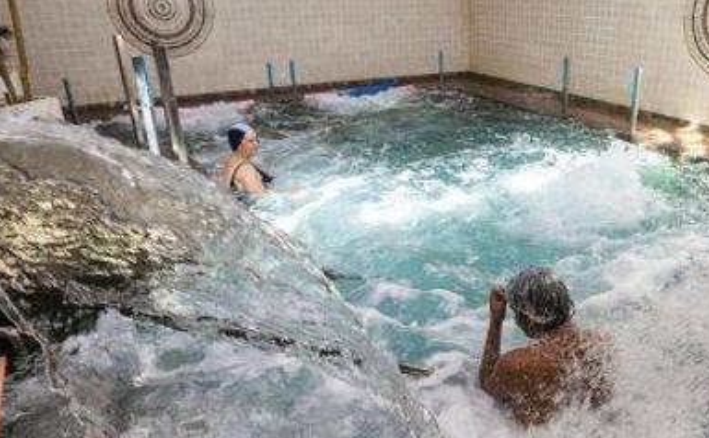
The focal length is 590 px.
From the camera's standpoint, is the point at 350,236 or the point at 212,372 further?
the point at 350,236

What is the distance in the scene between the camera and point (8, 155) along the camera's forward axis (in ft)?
8.96

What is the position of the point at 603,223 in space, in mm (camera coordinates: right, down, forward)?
(2744, 53, 6336)

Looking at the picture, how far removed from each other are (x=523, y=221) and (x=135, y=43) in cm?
867

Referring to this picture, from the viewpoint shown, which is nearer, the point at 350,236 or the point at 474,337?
the point at 474,337

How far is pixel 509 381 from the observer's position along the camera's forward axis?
318 centimetres

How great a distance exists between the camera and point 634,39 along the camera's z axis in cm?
1000

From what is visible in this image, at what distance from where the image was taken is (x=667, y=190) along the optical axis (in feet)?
22.7

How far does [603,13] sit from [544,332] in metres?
9.35

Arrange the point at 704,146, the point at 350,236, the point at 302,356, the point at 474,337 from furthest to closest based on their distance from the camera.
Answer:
the point at 704,146 > the point at 350,236 > the point at 474,337 > the point at 302,356

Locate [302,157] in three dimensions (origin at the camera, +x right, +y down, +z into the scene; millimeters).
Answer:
(-756, -911, 9049)

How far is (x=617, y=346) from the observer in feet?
11.0

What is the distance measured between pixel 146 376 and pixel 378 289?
2233mm

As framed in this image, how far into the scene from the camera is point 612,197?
674cm

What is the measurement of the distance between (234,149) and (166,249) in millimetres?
2984

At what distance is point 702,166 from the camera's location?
7.48m

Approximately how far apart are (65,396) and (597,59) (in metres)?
10.4

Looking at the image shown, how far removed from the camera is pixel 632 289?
4935 millimetres

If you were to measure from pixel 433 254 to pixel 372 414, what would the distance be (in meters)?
2.78

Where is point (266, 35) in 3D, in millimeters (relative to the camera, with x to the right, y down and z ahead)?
(-1805, -3785, 12761)

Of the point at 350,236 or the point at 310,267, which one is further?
the point at 350,236

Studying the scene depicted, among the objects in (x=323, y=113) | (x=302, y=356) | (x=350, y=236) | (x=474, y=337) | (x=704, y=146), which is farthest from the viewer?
(x=323, y=113)

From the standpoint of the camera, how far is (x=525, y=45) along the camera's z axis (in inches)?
500
